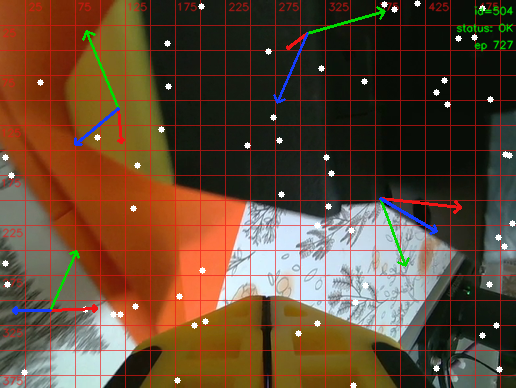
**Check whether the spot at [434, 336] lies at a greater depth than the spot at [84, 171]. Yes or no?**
yes

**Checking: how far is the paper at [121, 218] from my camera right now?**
99mm

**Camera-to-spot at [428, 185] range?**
60mm

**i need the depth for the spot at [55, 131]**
83mm

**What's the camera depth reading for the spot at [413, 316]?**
304mm

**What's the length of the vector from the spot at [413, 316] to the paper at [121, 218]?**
303mm

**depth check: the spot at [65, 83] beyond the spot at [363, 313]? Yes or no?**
no

